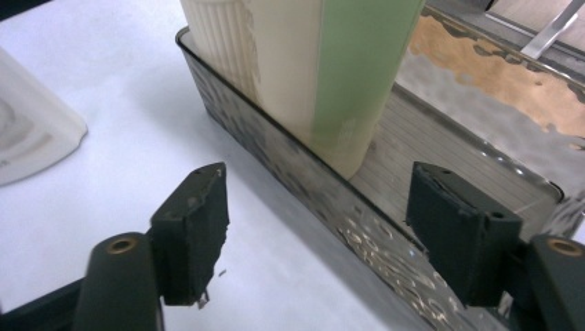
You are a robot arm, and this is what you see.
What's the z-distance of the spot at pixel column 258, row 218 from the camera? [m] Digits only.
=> 0.217
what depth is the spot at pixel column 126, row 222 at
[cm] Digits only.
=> 21.6
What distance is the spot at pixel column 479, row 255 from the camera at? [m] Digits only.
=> 0.069
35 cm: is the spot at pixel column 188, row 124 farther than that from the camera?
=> No.
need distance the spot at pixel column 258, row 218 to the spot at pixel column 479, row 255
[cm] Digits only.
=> 16.3
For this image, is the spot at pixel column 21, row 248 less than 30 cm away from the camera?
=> Yes.
